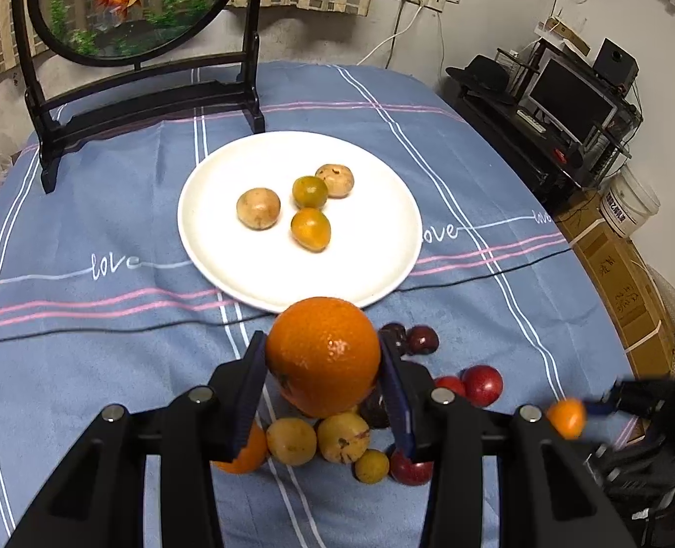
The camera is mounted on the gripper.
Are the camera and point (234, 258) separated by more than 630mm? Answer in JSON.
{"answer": false}
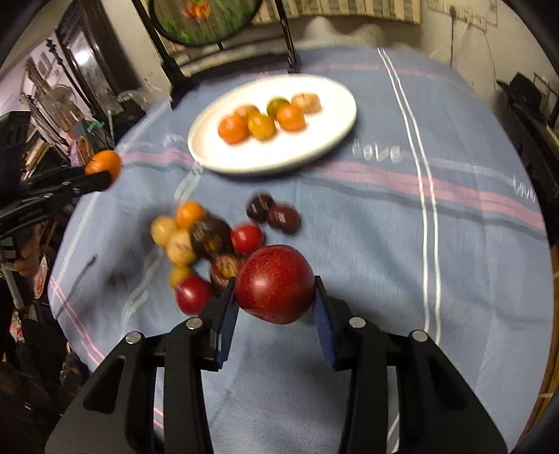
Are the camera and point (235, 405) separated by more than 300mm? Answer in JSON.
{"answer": false}
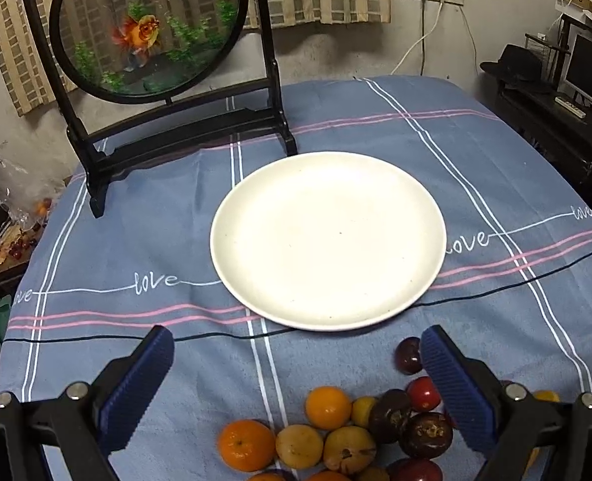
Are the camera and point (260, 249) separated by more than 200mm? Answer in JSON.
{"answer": true}
